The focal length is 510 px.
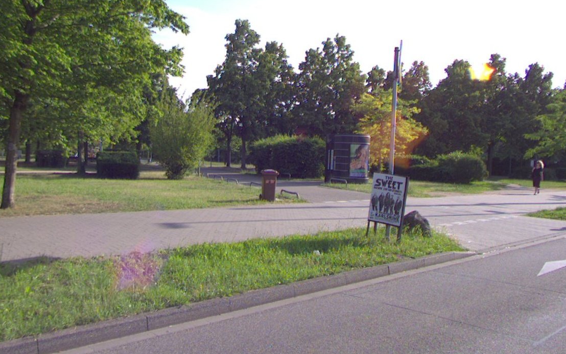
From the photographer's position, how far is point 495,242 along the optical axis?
10550 mm

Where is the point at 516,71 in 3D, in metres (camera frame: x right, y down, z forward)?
(25.02, -11.06, 57.85)

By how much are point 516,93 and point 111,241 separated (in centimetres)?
5668

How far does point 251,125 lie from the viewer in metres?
46.9

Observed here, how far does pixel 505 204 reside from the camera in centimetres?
1857

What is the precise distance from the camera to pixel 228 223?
1002 centimetres

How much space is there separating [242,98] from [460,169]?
61.1 ft

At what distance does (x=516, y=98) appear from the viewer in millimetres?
56450

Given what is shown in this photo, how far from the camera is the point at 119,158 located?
26910 millimetres

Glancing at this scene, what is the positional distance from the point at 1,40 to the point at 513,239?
1052cm

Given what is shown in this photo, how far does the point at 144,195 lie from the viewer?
14734 mm

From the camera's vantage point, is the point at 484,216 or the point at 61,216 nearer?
the point at 61,216

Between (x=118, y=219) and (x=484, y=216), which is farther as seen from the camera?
(x=484, y=216)

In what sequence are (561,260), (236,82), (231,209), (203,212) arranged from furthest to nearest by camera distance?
(236,82) > (231,209) > (203,212) > (561,260)

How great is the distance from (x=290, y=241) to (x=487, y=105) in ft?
182

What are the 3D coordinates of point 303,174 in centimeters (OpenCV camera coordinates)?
(126, -16, 3287)

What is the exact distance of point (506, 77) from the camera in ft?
192

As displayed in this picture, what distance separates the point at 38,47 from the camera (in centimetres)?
930

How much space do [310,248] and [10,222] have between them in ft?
17.1

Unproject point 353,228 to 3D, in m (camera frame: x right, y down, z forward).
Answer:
(1.32, 0.95, 9.93)

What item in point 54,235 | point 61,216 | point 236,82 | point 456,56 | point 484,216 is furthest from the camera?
point 456,56

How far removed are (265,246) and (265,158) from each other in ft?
93.3
